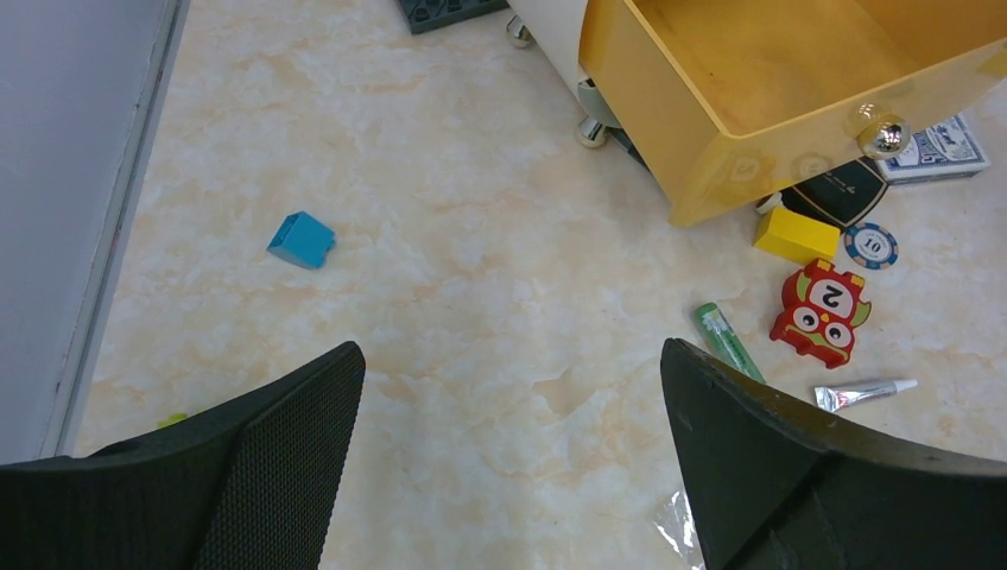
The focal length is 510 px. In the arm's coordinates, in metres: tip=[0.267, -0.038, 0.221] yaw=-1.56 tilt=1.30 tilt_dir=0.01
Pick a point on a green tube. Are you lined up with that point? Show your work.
Green tube: at (711, 321)
Spot straight below the gripper: (508, 445)
Gap right in the picture ≈ 0.140 m
Gap up in the picture ≈ 0.081 m
Picture right, in the arm's axes = (cos(yaw), sin(yaw)) = (cos(-1.56), sin(-1.56)) = (0.011, -1.000)
Picture up, in the arm's axes = (-sin(yaw), cos(yaw)) = (1.000, 0.011)
Move = gap right * picture right + gap up * picture up = 0.140 * (0.011, -1.000) + 0.081 * (1.000, 0.011) = (0.083, -0.139) m
Goal = tip + move = (0.267, -0.038) + (0.083, -0.139) = (0.350, -0.177) m
Length of the move = sqrt(0.083^2 + (-0.139)^2) = 0.162 m
Lined up (within 0.02 m)? 0.162 >= 0.02, so no
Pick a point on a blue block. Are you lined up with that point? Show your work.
Blue block: at (302, 242)
Spot straight below the gripper: (508, 445)
Gap right in the picture ≈ -0.150 m
Gap up in the picture ≈ 0.136 m
Picture right, in the arm's axes = (cos(yaw), sin(yaw)) = (cos(-1.56), sin(-1.56)) = (0.011, -1.000)
Picture up, in the arm's axes = (-sin(yaw), cos(yaw)) = (1.000, 0.011)
Move = gap right * picture right + gap up * picture up = -0.150 * (0.011, -1.000) + 0.136 * (1.000, 0.011) = (0.134, 0.151) m
Goal = tip + move = (0.267, -0.038) + (0.134, 0.151) = (0.401, 0.113) m
Length of the move = sqrt(0.134^2 + 0.151^2) = 0.202 m
Lined up (within 0.02 m)? 0.202 >= 0.02, so no
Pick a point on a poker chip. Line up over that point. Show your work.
Poker chip: at (868, 240)
Spot straight below the gripper: (508, 445)
Gap right in the picture ≈ 0.279 m
Gap up in the picture ≈ 0.153 m
Picture right, in the arm's axes = (cos(yaw), sin(yaw)) = (cos(-1.56), sin(-1.56)) = (0.011, -1.000)
Picture up, in the arm's axes = (-sin(yaw), cos(yaw)) = (1.000, 0.011)
Move = gap right * picture right + gap up * picture up = 0.279 * (0.011, -1.000) + 0.153 * (1.000, 0.011) = (0.156, -0.277) m
Goal = tip + move = (0.267, -0.038) + (0.156, -0.277) = (0.423, -0.315) m
Length of the move = sqrt(0.156^2 + (-0.277)^2) = 0.318 m
Lined up to begin with (within 0.02 m)? 0.318 >= 0.02, so no
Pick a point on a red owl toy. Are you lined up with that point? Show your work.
Red owl toy: at (827, 311)
Spot straight below the gripper: (508, 445)
Gap right in the picture ≈ 0.222 m
Gap up in the picture ≈ 0.088 m
Picture right, in the arm's axes = (cos(yaw), sin(yaw)) = (cos(-1.56), sin(-1.56)) = (0.011, -1.000)
Picture up, in the arm's axes = (-sin(yaw), cos(yaw)) = (1.000, 0.011)
Move = gap right * picture right + gap up * picture up = 0.222 * (0.011, -1.000) + 0.088 * (1.000, 0.011) = (0.090, -0.221) m
Goal = tip + move = (0.267, -0.038) + (0.090, -0.221) = (0.357, -0.259) m
Length of the move = sqrt(0.090^2 + (-0.221)^2) = 0.239 m
Lined up (within 0.02 m)? 0.239 >= 0.02, so no
